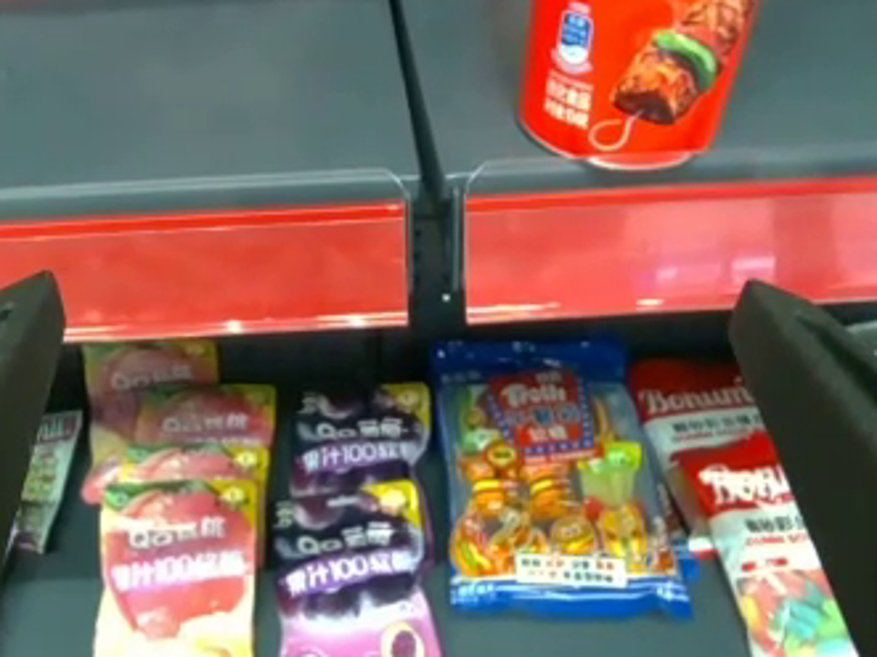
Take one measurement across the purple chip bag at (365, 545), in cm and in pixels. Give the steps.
Real size ≈ 10.3 cm
Edges: (276, 550), (424, 542)
Size in pixels = √((424 − 276)² + (550 − 542)²) = 148 px
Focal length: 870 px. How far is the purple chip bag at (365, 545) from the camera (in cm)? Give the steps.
Depth = focal length × real size ÷ size in pixels = 870 × 10.3 ÷ 148 = 60.5 cm
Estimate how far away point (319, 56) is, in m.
0.328
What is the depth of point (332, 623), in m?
0.570
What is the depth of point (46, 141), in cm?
29.1
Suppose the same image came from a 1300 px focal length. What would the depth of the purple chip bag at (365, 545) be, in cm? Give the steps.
Depth = focal length × real size ÷ size in pixels = 1300 × 10.3 ÷ 148 = 90.5 cm
